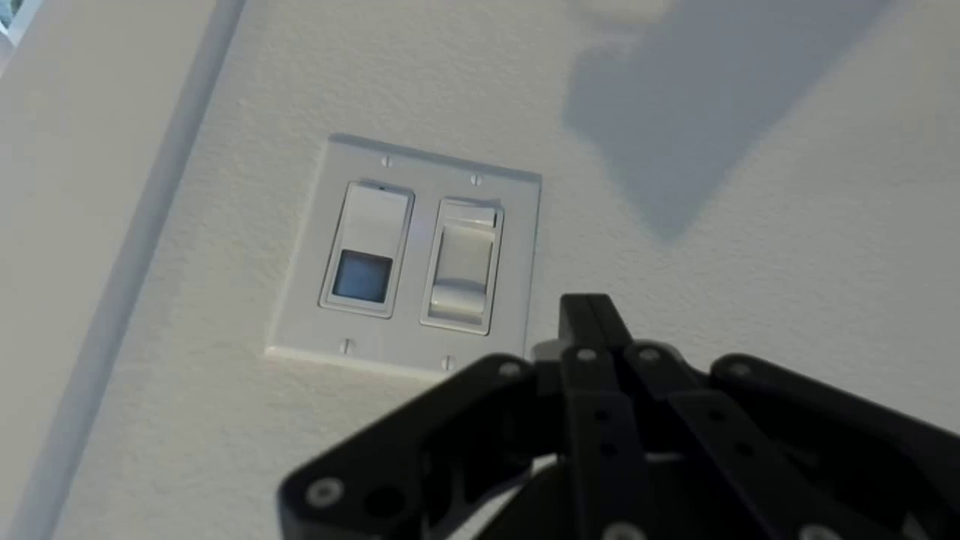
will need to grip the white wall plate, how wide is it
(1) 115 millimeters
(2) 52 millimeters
1
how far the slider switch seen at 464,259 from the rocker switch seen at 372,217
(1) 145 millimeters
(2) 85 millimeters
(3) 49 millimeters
3
